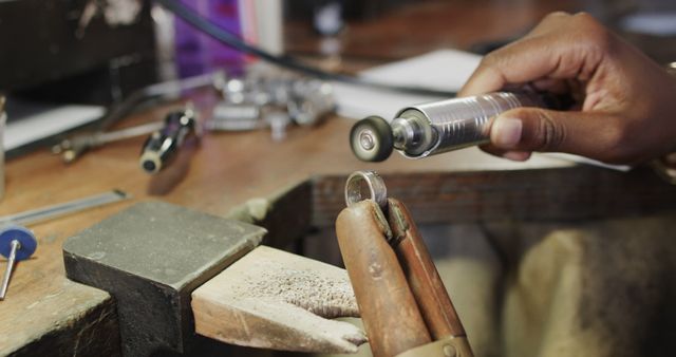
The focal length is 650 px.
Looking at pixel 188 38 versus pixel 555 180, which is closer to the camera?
pixel 555 180

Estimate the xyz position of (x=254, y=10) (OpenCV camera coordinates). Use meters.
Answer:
(-0.14, -0.28, 1.06)

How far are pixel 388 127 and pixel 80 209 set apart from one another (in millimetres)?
281

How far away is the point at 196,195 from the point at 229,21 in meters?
0.58

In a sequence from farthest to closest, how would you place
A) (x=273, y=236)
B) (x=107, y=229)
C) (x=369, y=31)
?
(x=369, y=31)
(x=273, y=236)
(x=107, y=229)

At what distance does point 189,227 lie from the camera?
1.46ft

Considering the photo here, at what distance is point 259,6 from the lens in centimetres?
107

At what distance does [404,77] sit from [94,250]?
1.94 ft

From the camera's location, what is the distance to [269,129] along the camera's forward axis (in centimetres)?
73

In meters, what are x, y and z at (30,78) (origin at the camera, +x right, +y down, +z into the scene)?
(-0.33, -0.11, 0.69)

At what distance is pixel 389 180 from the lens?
591 millimetres

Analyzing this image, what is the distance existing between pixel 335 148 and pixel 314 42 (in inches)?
26.6

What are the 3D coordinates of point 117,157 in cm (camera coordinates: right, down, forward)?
(-22, -2, 64)

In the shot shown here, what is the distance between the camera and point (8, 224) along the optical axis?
44 cm

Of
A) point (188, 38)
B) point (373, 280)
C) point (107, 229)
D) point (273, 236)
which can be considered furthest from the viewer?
point (188, 38)

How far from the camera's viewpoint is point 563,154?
625 mm

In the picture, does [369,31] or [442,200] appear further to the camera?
[369,31]

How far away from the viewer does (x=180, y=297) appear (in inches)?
14.7

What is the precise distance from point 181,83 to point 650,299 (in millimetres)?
633

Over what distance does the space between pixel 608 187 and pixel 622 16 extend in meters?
1.21

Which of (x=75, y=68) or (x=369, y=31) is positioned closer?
(x=75, y=68)

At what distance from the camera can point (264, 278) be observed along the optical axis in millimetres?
395

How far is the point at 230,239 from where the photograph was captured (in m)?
0.43
